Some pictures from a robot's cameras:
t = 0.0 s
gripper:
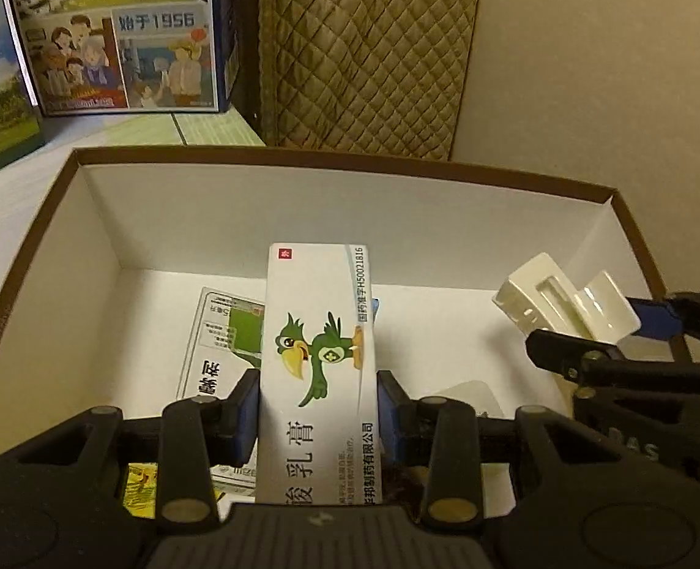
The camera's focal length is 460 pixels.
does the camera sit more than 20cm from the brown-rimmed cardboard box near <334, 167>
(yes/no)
Yes.
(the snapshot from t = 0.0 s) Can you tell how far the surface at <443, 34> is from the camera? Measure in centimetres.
Roughly 64.8cm.
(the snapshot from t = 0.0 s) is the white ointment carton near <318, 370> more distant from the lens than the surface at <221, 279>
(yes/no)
No.
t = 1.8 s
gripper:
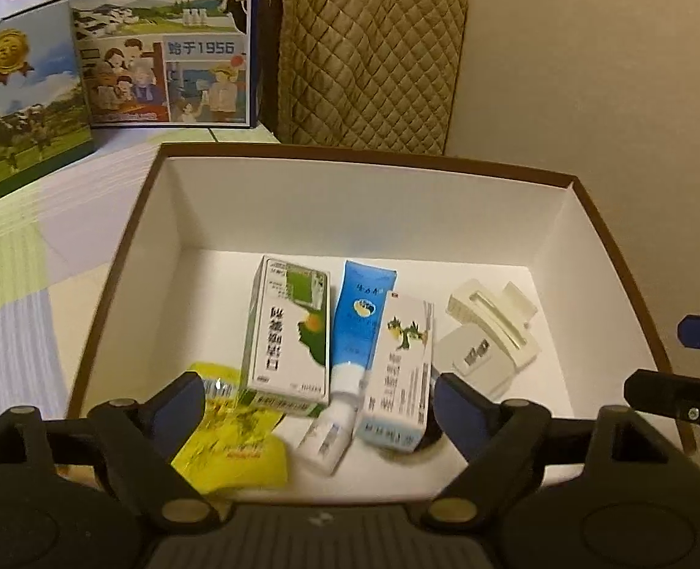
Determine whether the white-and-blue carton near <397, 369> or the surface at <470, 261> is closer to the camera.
It looks like the white-and-blue carton near <397, 369> is nearer.
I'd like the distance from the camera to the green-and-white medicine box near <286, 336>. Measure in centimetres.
Roughly 31.2cm from the viewpoint.
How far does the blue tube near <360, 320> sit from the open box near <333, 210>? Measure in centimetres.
Somewhere around 9.2cm.
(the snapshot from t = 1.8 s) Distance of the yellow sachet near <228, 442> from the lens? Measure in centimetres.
27.1cm, roughly.
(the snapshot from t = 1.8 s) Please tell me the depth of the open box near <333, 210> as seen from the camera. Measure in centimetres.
36.9cm from the camera.
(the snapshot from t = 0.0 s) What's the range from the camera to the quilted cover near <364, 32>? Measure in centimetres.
Roughly 56.8cm from the viewpoint.
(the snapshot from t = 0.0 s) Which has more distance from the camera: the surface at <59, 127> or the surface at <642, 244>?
I think the surface at <59, 127>.
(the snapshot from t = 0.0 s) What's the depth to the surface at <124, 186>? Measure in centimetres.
Maybe 24.8cm.
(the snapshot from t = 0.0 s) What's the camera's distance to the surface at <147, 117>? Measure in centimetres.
That's 42.7cm.
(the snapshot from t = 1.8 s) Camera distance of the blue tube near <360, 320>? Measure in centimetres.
Roughly 36.5cm.
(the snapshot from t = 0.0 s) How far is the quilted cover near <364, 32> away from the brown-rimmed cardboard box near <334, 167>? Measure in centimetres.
~43.2cm
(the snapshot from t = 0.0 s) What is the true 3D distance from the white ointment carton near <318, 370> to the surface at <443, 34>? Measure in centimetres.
About 68.0cm, straight-line.
